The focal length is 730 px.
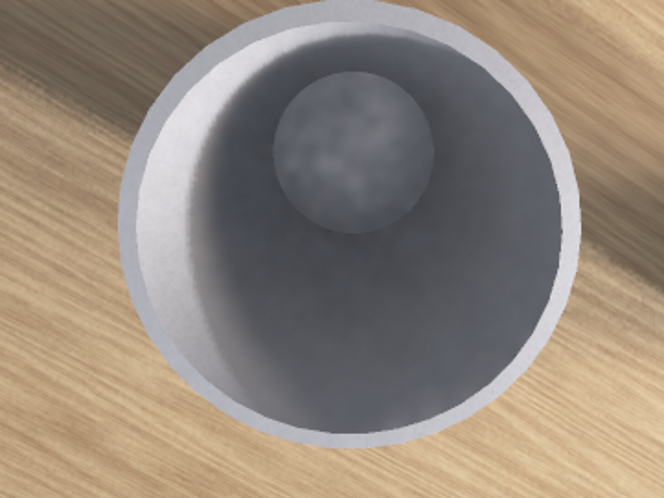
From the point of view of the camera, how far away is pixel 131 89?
0.707 ft

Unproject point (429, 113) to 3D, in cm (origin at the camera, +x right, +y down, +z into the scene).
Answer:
(2.7, -3.7, 20.0)

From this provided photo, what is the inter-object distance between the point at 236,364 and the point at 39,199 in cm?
11.9

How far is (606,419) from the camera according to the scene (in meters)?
0.239

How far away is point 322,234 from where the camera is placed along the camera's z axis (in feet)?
0.705

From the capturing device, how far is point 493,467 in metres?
0.245

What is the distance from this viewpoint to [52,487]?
0.253 meters

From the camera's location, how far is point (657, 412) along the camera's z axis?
23.8cm

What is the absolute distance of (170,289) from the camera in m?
0.131

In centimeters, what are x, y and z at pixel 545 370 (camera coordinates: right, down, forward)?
(7.0, 4.0, 23.5)

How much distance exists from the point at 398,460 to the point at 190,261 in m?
0.134

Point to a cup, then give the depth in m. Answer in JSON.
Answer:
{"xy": [348, 223], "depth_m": 0.220}

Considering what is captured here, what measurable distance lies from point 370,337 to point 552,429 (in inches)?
4.39

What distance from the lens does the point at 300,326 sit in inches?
6.37
